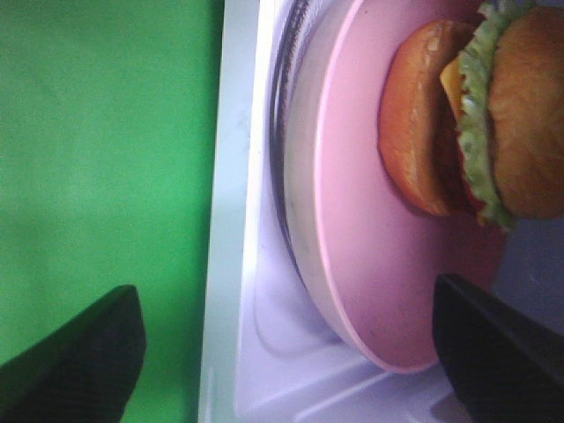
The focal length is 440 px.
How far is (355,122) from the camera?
236mm

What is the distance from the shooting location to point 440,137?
0.789ft

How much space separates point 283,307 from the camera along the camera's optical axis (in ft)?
0.748

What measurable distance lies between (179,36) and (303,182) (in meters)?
0.098

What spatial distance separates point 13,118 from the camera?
0.167m

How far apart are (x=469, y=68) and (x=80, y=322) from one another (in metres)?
0.189

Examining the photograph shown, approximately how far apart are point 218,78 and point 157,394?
0.533 feet

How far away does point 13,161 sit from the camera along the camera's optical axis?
0.169 m

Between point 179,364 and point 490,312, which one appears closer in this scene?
point 490,312

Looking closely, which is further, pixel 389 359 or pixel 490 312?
pixel 389 359

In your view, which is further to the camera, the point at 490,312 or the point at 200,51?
the point at 200,51

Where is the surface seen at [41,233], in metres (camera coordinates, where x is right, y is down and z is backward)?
(-0.096, 0.016, -0.178)

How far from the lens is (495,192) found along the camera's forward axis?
0.717ft

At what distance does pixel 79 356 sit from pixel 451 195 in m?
0.217

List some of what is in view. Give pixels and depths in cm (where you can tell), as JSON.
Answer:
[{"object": "pink plate", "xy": [295, 176]}, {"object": "burger", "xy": [480, 109], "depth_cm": 20.6}]

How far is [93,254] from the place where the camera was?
0.634 feet

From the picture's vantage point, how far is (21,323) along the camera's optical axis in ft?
0.577

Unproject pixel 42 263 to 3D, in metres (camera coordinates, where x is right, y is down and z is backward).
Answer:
(-0.096, 0.027, -0.179)
